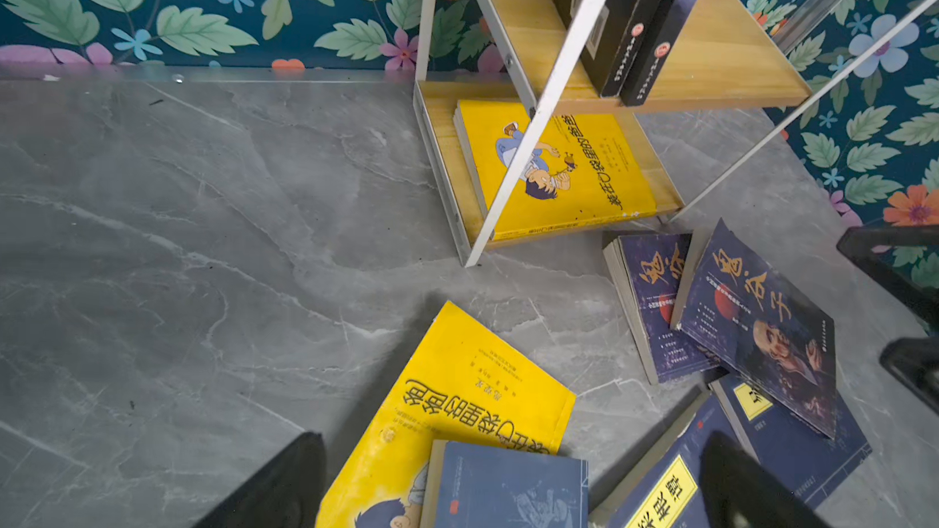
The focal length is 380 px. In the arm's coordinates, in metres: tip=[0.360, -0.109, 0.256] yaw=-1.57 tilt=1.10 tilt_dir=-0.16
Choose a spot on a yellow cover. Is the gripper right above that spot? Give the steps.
Yellow cover: pixel (471, 392)
Spot straight below the gripper: (410, 500)
Offset right in the picture ≈ 0.037 m
Offset up in the picture ≈ 0.070 m
Picture right, in the arm's axes = (cos(yaw), sin(yaw)) = (cos(-1.57), sin(-1.57)) = (0.001, -1.000)
Picture up, in the arm's axes = (-sin(yaw), cos(yaw)) = (1.000, 0.001)
Move = offset right × picture right + offset up × picture up = 0.037 × (0.001, -1.000) + 0.070 × (1.000, 0.001) = (0.070, -0.037) m
Target = tip + move = (0.360, -0.109) + (0.070, -0.037) = (0.430, -0.146) m
Distance to move = √(0.070² + (-0.037)²) = 0.079 m
Lined up (within 0.02 m)? 0.079 ≥ 0.02, so no
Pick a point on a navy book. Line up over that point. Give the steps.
Navy book: pixel (505, 501)
Spot straight below the gripper: (410, 500)
Offset right in the picture ≈ 0.065 m
Offset up in the picture ≈ 0.000 m
Picture right, in the arm's axes = (cos(yaw), sin(yaw)) = (cos(-1.57), sin(-1.57)) = (0.001, -1.000)
Picture up, in the arm's axes = (-sin(yaw), cos(yaw)) = (1.000, 0.001)
Move = offset right × picture right + offset up × picture up = 0.065 × (0.001, -1.000) + 0.000 × (1.000, 0.001) = (0.000, -0.065) m
Target = tip + move = (0.360, -0.109) + (0.000, -0.065) = (0.360, -0.174) m
Distance to move = √(0.000² + (-0.065)²) = 0.065 m
Lined up to begin with (within 0.02 m)? 0.065 ≥ 0.02, so no
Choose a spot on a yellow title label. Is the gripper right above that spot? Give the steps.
Yellow title label: pixel (673, 492)
Spot straight below the gripper: (410, 500)
Offset right in the picture ≈ 0.223 m
Offset up in the picture ≈ 0.008 m
Picture right, in the arm's axes = (cos(yaw), sin(yaw)) = (cos(-1.57), sin(-1.57)) = (0.001, -1.000)
Picture up, in the arm's axes = (-sin(yaw), cos(yaw)) = (1.000, 0.001)
Move = offset right × picture right + offset up × picture up = 0.223 × (0.001, -1.000) + 0.008 × (1.000, 0.001) = (0.008, -0.223) m
Target = tip + move = (0.360, -0.109) + (0.008, -0.223) = (0.368, -0.332) m
Distance to move = √(0.008² + (-0.223)²) = 0.223 m
Lined up (within 0.02 m)? 0.223 ≥ 0.02, so no
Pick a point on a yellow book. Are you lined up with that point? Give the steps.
Yellow book: pixel (581, 184)
Spot straight below the gripper: (410, 500)
Offset right in the picture ≈ 0.135 m
Offset up in the picture ≈ 0.268 m
Picture right, in the arm's axes = (cos(yaw), sin(yaw)) = (cos(-1.57), sin(-1.57)) = (0.001, -1.000)
Picture up, in the arm's axes = (-sin(yaw), cos(yaw)) = (1.000, 0.001)
Move = offset right × picture right + offset up × picture up = 0.135 × (0.001, -1.000) + 0.268 × (1.000, 0.001) = (0.268, -0.135) m
Target = tip + move = (0.360, -0.109) + (0.268, -0.135) = (0.628, -0.244) m
Distance to move = √(0.268² + (-0.135)²) = 0.300 m
Lined up (within 0.02 m)? 0.300 ≥ 0.02, so no
